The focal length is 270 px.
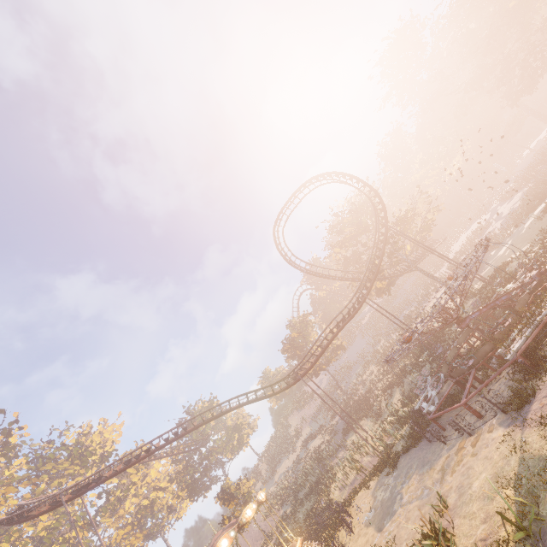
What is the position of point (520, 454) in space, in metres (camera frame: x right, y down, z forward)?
(7.32, 5.35, 8.09)

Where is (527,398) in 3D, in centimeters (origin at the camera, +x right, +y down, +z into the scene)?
(882, 435, 949)

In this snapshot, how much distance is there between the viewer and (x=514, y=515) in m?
6.93

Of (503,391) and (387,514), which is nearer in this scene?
(503,391)

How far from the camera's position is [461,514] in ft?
28.6

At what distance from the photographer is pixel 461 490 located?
9.55 m

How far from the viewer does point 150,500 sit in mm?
48438

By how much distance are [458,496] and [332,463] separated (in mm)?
25669

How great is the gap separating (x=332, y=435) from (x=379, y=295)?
2157cm

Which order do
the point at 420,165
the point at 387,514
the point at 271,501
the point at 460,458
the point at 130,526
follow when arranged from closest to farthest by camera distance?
the point at 460,458 → the point at 387,514 → the point at 271,501 → the point at 130,526 → the point at 420,165

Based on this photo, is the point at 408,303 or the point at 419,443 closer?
the point at 419,443

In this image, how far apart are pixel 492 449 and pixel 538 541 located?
4237 millimetres

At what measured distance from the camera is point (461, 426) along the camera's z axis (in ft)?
43.2

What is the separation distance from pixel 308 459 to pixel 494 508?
38.3 metres

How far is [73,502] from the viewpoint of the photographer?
43.6 m

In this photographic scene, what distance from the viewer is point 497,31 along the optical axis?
45.4m

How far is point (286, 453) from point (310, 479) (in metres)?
23.6

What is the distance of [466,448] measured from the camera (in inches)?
451

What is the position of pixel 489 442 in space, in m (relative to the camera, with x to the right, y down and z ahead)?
(8.12, 6.35, 10.29)

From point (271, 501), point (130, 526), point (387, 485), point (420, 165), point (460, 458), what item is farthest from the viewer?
point (420, 165)

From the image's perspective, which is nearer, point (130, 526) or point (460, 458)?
point (460, 458)

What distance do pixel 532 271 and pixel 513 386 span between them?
6947 mm

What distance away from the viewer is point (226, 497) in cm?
3231
